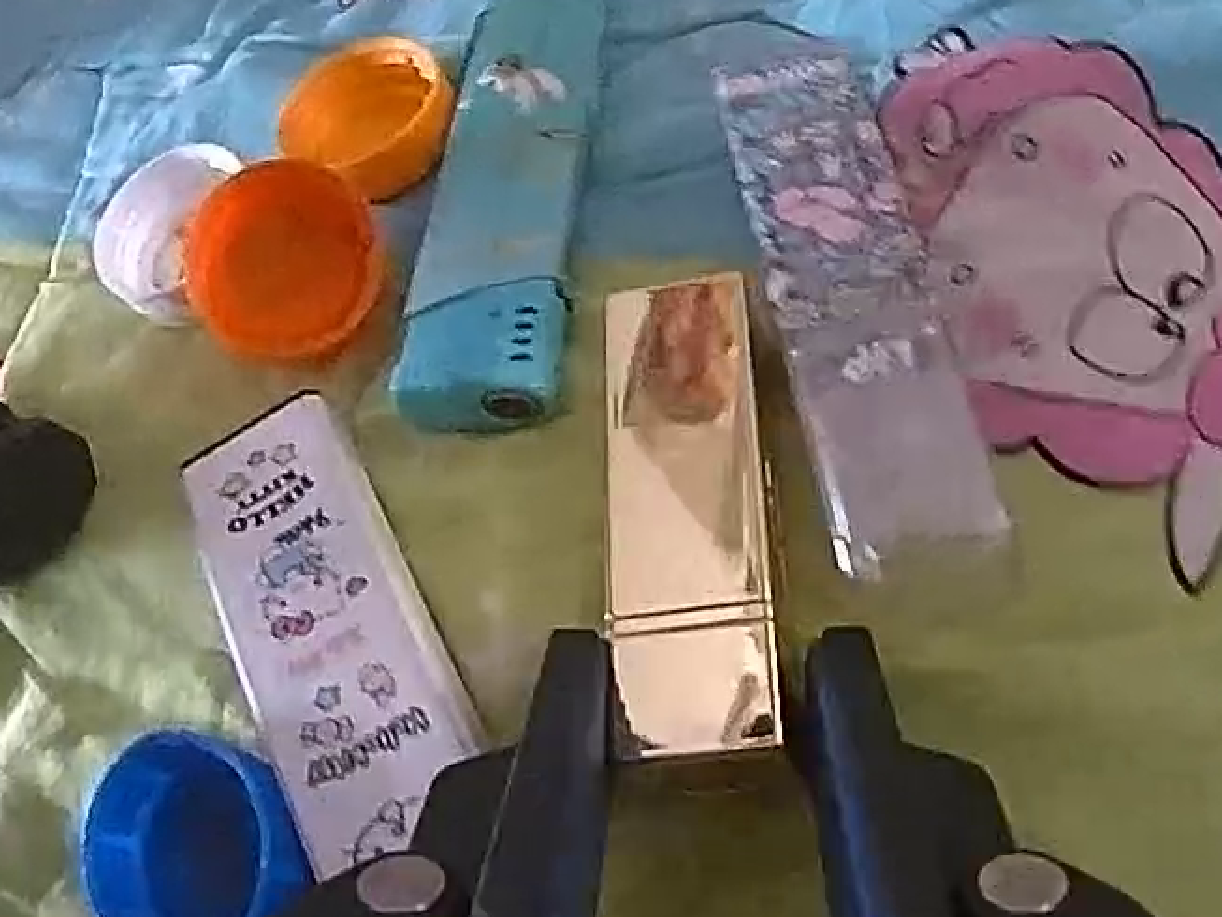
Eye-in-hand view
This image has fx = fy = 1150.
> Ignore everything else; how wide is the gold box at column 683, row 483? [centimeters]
1.8 centimeters
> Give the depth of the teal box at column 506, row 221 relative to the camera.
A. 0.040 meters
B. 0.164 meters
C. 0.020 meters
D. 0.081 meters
B.
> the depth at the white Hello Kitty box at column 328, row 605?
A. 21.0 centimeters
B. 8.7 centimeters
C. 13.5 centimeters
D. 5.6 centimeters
C.
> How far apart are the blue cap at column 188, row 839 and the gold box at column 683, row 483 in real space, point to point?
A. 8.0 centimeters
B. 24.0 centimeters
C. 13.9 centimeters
A.
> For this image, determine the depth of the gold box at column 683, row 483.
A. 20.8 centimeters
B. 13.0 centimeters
B.
